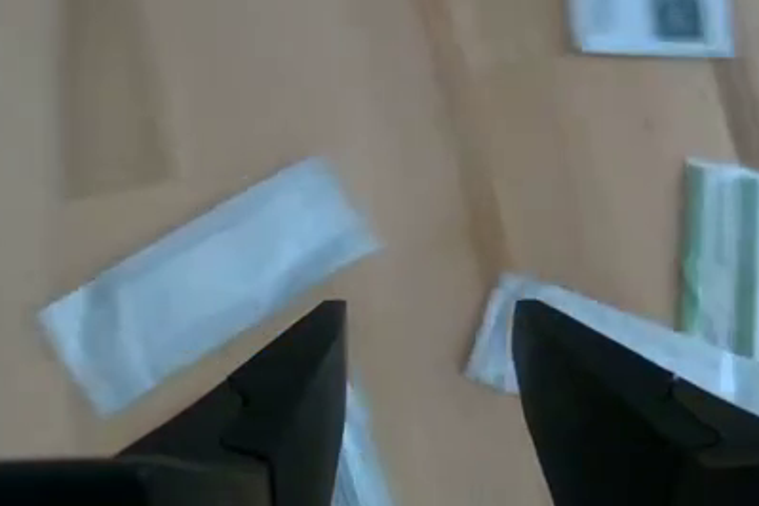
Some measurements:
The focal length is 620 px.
* **the white packet at (164, 309) end-to-end length:** 8.8 cm.
* **distance from camera to the white packet at (164, 309):** 16.8 cm.
* **the white packet at (164, 309) physical width:** 3.4 cm.
